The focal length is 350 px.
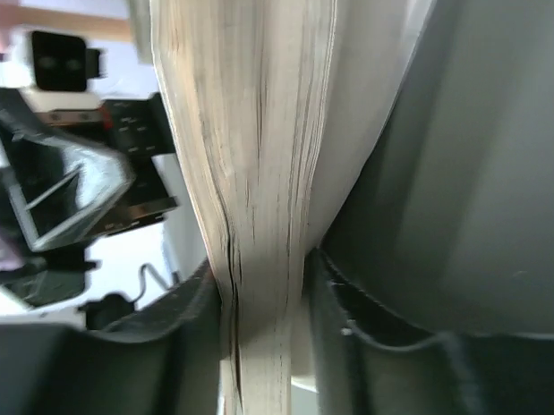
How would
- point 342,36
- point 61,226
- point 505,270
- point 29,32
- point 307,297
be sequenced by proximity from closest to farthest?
point 505,270, point 342,36, point 307,297, point 61,226, point 29,32

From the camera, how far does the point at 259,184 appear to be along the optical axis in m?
0.110

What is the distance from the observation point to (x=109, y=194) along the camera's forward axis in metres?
0.173

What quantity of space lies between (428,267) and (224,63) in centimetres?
8.6

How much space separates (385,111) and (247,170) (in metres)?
0.050

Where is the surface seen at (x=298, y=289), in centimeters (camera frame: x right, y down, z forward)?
(0.8, 2.9, 12.4)

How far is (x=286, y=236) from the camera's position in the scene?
11.7 cm

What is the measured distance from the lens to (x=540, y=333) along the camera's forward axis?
0.078 meters

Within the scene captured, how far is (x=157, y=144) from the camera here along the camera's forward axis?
28.0cm

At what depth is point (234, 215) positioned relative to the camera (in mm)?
111

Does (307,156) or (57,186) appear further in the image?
(57,186)

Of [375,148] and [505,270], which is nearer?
[505,270]

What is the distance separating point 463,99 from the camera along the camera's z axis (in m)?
0.092

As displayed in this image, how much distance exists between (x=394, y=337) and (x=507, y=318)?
0.041 metres

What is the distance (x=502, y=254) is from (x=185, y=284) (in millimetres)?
85

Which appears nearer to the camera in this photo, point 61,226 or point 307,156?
point 307,156

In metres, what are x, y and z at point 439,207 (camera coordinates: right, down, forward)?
(0.047, 0.000, 0.101)

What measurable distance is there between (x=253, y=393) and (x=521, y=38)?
0.135m

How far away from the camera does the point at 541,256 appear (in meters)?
0.077

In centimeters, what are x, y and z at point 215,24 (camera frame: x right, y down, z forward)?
(-1.7, -5.0, 9.5)

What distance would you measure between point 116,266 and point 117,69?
16.85 inches

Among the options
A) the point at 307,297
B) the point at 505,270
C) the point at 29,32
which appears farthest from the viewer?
the point at 29,32

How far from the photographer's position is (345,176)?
126 mm
